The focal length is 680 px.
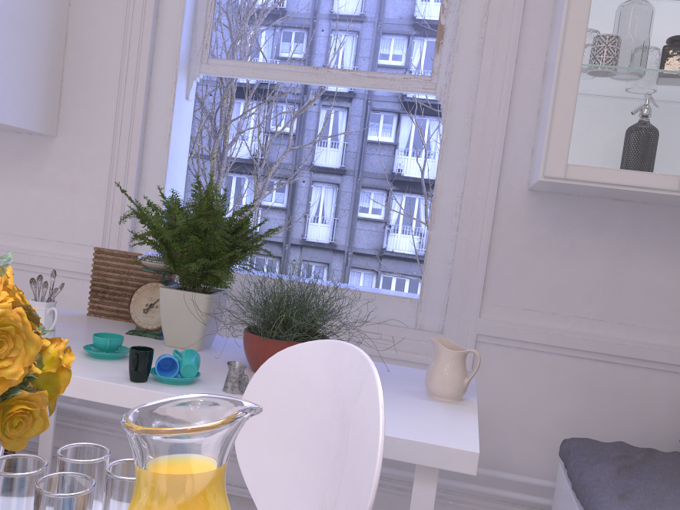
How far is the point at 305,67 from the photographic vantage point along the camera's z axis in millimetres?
2610

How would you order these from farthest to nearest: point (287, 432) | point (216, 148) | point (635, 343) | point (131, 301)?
1. point (216, 148)
2. point (635, 343)
3. point (131, 301)
4. point (287, 432)

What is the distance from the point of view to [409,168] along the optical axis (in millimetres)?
5738

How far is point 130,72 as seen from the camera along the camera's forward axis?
102 inches

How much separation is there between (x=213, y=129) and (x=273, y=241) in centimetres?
177

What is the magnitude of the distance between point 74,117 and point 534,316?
6.17ft

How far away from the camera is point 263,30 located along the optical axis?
2.65 meters

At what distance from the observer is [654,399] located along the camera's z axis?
2279 mm

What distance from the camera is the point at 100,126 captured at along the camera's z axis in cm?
262

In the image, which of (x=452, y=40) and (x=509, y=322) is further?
(x=452, y=40)

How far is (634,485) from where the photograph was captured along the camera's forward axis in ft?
5.63

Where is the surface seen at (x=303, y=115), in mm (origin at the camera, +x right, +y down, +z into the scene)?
(-319, -1203, 5893)

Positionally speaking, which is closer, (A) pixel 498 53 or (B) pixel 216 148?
(A) pixel 498 53

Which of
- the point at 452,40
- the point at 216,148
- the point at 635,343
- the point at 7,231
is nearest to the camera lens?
the point at 635,343

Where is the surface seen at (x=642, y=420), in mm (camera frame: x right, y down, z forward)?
(1011, 553, 2287)

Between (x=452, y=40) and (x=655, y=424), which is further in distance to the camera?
(x=452, y=40)

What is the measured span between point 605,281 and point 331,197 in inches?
147

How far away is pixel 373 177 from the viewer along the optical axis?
5.80m

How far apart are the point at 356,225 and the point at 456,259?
347cm

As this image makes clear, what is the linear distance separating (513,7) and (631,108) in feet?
2.11

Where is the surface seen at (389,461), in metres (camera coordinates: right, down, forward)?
(0.18, 0.75, 2.45)

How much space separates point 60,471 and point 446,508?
204 cm

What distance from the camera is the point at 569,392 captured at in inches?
91.7
